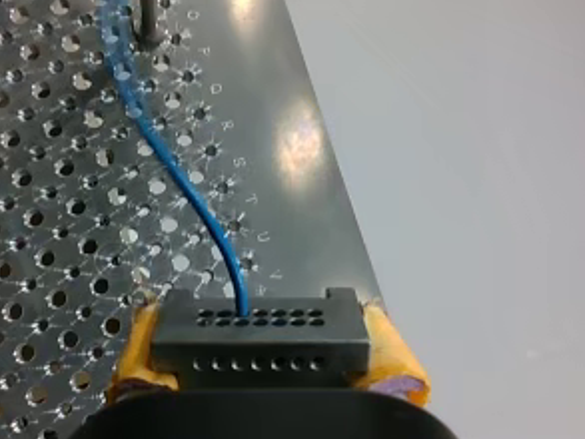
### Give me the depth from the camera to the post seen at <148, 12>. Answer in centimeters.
28.5

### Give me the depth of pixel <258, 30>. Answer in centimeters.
31.7

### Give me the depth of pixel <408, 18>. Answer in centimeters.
34.4

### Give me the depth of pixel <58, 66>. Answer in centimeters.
29.4

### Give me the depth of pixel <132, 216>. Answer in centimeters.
28.6

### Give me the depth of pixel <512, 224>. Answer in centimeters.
33.6

